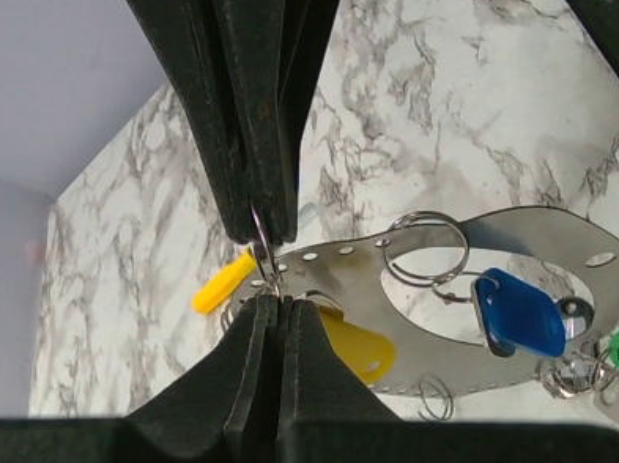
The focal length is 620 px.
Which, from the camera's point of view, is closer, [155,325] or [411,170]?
[411,170]

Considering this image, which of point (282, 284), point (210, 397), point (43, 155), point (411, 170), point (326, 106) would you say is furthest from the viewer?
point (43, 155)

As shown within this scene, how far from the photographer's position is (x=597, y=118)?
1.117ft

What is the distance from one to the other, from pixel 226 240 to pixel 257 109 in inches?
16.48

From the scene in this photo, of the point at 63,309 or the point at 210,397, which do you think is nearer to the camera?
the point at 210,397

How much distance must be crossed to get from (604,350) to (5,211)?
821 mm

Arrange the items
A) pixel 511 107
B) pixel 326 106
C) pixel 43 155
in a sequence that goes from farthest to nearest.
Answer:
1. pixel 43 155
2. pixel 326 106
3. pixel 511 107

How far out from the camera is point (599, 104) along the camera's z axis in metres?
0.343

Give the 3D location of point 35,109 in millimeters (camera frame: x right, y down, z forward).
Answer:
(-359, -160, 806)

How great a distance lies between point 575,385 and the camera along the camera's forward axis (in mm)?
294

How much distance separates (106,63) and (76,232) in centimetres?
22.0

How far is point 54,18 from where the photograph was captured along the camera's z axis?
71.0 cm

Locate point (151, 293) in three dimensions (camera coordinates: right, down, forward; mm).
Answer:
(-157, 62, 616)

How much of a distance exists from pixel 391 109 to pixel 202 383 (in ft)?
1.288

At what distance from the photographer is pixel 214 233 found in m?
0.571

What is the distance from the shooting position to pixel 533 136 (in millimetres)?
366

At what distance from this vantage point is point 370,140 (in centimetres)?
46.4

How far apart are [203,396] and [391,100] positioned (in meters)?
0.403

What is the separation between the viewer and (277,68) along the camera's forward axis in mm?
139

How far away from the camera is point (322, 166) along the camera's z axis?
49.4 cm

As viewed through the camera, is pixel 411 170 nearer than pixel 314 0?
No

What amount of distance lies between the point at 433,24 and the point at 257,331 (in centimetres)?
39.4

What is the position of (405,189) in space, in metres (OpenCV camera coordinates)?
(0.066, -0.028, 0.422)
